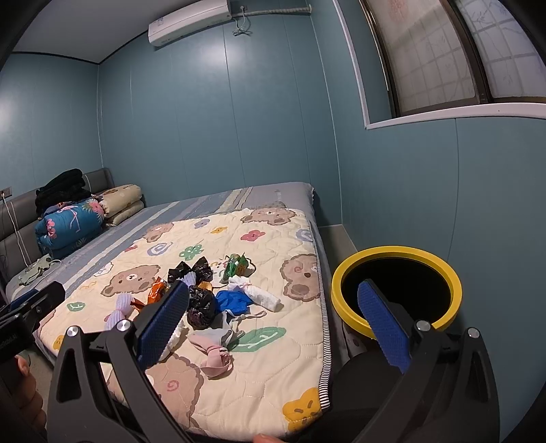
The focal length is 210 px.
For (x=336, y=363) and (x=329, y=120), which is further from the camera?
(x=329, y=120)

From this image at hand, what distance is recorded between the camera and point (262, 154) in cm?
183.0

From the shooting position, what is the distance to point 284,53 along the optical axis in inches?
57.84

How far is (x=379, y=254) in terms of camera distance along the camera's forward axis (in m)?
0.451

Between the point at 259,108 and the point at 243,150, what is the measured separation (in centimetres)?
42.4

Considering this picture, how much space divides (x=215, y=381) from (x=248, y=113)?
6.277 feet

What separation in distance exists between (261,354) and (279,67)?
2.031 metres

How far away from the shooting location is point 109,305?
430mm

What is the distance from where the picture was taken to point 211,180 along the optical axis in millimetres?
1953

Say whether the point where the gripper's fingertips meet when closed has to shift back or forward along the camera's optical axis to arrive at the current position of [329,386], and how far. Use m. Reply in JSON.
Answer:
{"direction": "forward", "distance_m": 0.062}

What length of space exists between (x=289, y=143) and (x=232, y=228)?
4.036 feet

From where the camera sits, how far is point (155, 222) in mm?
1353

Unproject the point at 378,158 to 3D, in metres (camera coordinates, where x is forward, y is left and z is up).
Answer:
(0.876, -0.492, 0.295)

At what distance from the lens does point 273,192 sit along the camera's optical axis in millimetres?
1562

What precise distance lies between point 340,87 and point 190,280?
144.9 centimetres

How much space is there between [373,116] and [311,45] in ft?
3.976

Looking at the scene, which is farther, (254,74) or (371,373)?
(254,74)

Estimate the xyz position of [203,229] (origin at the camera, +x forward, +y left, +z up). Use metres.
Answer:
(0.866, 0.305, -0.039)

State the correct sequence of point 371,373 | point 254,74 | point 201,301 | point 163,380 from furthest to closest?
point 254,74 → point 201,301 → point 163,380 → point 371,373

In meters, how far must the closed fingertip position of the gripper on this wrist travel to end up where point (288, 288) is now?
0.323

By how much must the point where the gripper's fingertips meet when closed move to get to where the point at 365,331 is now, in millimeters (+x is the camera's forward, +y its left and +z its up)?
(131, -135, -129)

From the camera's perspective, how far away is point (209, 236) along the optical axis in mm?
793

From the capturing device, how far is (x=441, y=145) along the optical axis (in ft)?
1.285

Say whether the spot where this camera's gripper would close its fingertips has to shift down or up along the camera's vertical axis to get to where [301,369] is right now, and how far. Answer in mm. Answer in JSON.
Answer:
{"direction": "down", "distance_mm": 167}

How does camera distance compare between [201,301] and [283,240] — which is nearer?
[201,301]

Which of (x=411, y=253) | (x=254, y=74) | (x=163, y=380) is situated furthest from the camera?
(x=254, y=74)

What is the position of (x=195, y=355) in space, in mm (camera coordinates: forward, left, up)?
(284, 134, -229)
